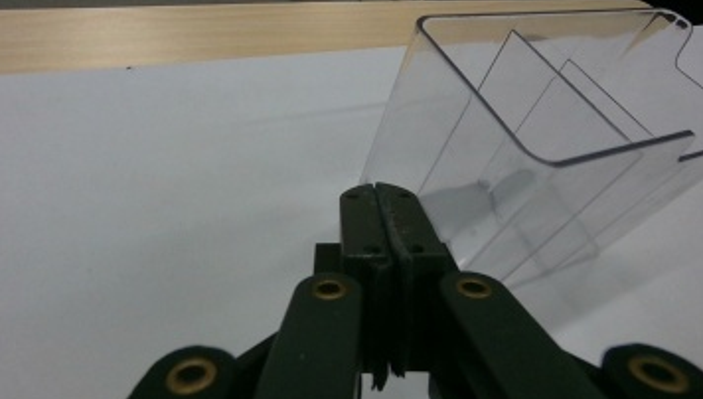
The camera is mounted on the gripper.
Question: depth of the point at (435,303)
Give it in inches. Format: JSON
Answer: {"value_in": 3}

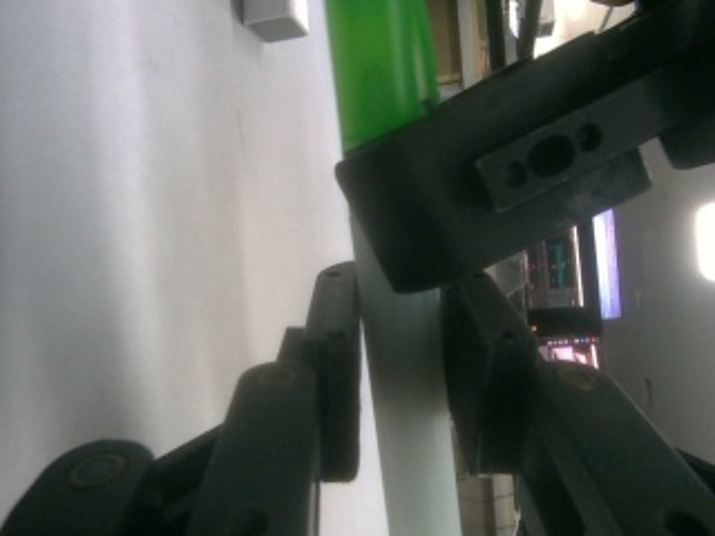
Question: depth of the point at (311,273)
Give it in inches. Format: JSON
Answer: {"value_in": 9}

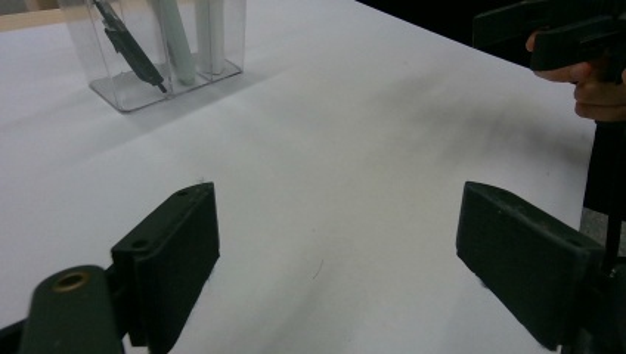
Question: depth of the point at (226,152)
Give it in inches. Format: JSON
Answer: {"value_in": 9}

